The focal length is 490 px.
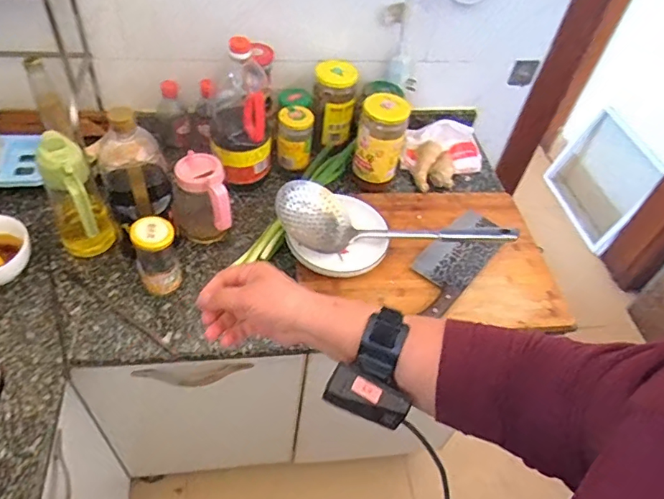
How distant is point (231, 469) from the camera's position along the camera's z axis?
4.237ft

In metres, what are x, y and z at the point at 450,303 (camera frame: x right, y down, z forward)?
(0.188, 0.085, 0.797)

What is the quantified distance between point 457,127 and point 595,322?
50.08 inches

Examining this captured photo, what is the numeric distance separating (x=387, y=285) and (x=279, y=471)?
744 mm

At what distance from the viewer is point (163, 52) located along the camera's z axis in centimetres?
88.0

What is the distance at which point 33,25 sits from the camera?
75.6cm

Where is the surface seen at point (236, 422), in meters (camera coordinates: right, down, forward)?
(-0.252, 0.455, 1.293)

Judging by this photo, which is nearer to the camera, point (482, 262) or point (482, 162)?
point (482, 262)

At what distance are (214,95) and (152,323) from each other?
45.2 cm

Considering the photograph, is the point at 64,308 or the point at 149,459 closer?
the point at 64,308

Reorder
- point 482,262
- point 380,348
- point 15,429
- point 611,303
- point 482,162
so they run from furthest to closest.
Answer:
point 611,303
point 482,162
point 482,262
point 15,429
point 380,348

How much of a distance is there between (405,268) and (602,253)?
184.8cm

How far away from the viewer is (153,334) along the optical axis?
72.7cm

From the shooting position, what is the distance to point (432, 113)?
1.113 meters

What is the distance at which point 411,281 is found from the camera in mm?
825

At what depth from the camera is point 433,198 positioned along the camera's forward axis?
0.970 m

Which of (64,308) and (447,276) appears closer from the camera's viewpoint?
(64,308)

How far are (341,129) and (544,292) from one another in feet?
1.599

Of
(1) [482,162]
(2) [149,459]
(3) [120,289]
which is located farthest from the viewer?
(2) [149,459]

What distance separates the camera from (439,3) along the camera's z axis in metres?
0.944

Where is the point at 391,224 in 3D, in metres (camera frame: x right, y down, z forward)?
(0.108, -0.045, 0.907)

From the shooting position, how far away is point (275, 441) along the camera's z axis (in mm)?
1300

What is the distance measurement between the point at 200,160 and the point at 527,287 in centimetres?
58.2
